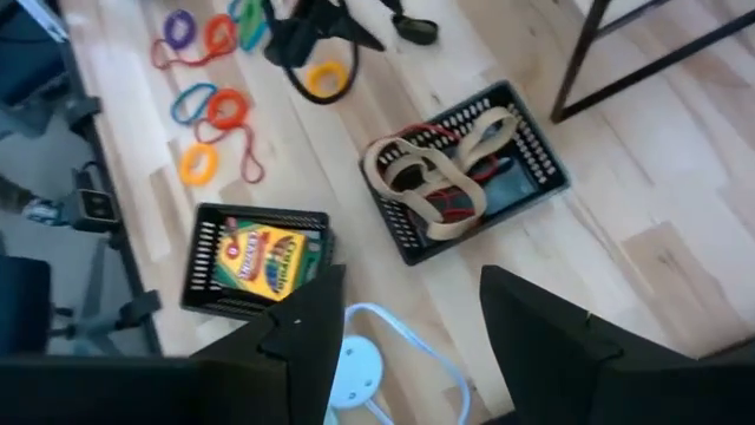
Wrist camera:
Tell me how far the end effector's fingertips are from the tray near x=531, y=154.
It's 28.6 centimeters.

